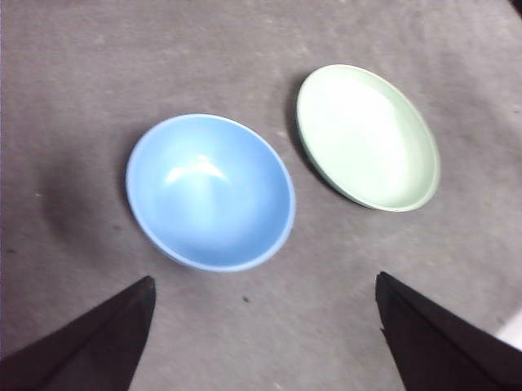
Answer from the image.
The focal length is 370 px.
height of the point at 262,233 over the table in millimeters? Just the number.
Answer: 31
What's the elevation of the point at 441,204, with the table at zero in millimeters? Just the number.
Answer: 0
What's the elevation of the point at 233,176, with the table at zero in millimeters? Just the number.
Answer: 16
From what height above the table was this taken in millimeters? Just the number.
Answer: 314
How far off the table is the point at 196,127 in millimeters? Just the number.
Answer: 47
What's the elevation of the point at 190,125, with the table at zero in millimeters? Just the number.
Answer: 49
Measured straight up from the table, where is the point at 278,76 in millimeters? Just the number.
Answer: 0
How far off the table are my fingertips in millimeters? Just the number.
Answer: 201
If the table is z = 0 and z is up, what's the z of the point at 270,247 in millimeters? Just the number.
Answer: 46
